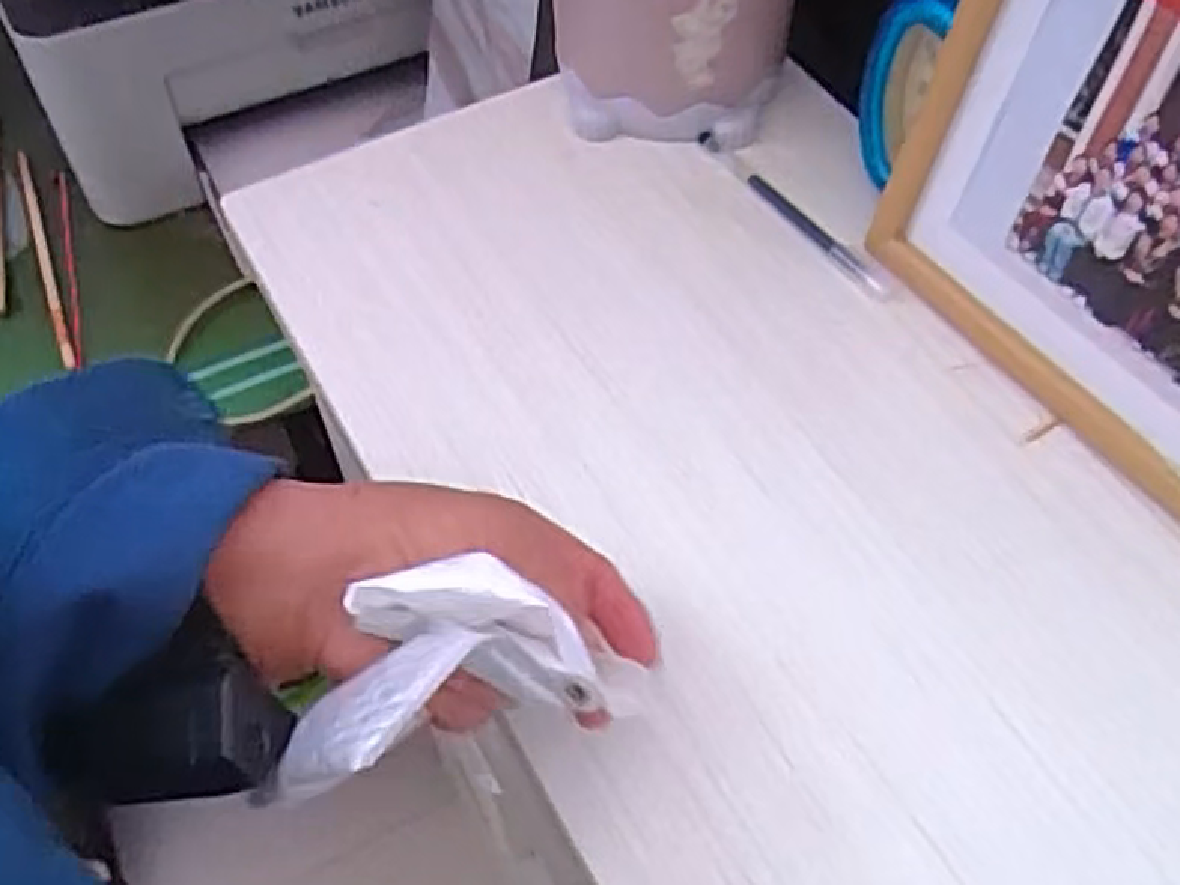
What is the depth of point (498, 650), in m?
0.308
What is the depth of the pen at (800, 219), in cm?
57.7
